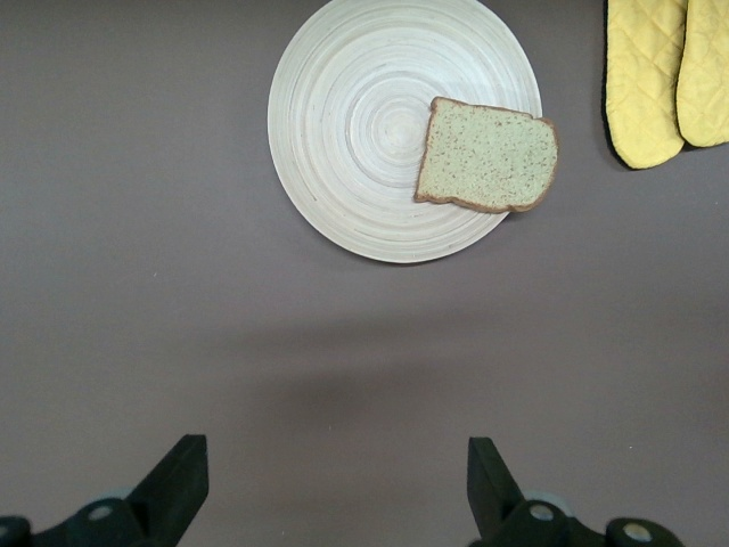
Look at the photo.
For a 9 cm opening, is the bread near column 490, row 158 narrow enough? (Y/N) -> N
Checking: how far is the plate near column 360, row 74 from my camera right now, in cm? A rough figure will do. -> 50
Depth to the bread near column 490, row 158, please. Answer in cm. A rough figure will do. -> 48
